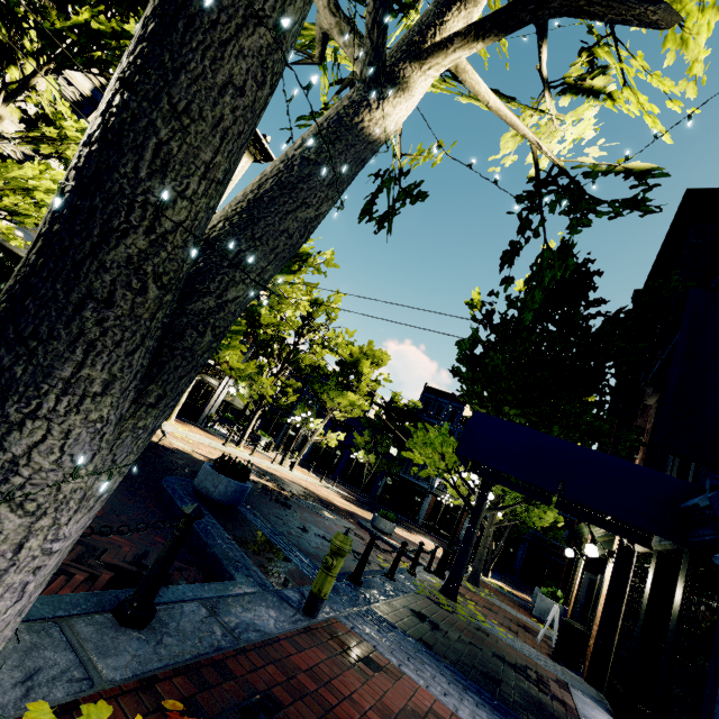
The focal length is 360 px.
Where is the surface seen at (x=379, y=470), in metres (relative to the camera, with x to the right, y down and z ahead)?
(2.03, 11.45, 37.19)

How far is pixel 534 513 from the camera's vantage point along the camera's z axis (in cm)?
1279

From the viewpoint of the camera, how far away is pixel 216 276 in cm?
139

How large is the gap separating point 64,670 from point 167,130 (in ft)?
9.39

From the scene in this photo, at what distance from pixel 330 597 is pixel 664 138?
8.16m

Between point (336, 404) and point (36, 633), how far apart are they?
2266 cm

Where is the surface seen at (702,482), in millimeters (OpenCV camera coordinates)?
(5661, 2029, 5930)

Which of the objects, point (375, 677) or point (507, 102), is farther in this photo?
point (507, 102)

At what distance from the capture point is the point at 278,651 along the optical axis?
3.30 m

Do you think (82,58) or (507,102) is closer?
(507,102)

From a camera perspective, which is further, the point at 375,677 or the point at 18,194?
the point at 18,194

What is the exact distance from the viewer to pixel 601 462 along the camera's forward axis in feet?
22.0

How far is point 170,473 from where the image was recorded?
7.93m

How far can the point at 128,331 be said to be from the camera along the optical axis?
3.26 feet

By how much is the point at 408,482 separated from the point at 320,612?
3456 cm

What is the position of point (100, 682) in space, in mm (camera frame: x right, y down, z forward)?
(-1498, 1869, 2080)

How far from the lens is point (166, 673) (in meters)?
2.42

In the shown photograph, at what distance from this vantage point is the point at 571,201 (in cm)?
448

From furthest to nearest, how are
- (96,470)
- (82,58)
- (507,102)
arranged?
(82,58) > (507,102) > (96,470)

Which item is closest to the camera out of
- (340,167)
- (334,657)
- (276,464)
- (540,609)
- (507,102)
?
(340,167)

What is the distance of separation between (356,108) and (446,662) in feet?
21.4

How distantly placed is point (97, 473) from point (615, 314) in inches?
441

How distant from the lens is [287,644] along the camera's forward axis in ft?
11.4
